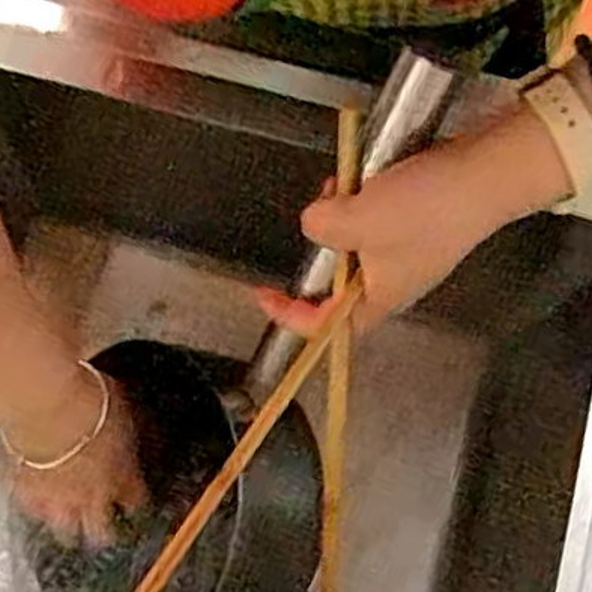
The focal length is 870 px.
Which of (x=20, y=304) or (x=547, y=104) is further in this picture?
(x=20, y=304)

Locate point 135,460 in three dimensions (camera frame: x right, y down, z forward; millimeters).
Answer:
(-99, 102, 531)

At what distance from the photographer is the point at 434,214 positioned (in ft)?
1.28

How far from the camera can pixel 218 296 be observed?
699 millimetres

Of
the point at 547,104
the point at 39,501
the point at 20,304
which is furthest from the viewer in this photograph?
the point at 39,501

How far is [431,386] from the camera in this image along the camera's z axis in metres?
0.69

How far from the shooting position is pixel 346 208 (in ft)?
1.30

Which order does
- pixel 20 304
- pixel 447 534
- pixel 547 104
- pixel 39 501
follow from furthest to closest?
pixel 447 534
pixel 39 501
pixel 20 304
pixel 547 104

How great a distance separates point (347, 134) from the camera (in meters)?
0.40

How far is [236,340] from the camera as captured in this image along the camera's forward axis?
69.5cm

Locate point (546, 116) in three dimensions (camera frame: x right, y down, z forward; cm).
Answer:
(10.3, -7.3, 36.6)

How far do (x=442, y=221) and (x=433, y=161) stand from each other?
26 millimetres

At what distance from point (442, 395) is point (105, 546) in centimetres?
29.0

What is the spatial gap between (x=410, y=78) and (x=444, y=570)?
392 mm

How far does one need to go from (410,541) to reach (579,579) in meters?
0.25

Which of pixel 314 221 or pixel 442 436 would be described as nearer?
pixel 314 221

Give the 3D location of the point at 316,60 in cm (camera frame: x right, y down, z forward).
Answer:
(1.1, -12.4, 47.0)

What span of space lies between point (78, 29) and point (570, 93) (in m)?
0.40

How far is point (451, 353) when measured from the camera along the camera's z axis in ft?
2.22

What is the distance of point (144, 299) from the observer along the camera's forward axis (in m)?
0.69

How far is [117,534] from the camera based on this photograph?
52.1cm

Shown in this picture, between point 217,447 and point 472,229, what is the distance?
242mm

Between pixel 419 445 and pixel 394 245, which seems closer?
pixel 394 245
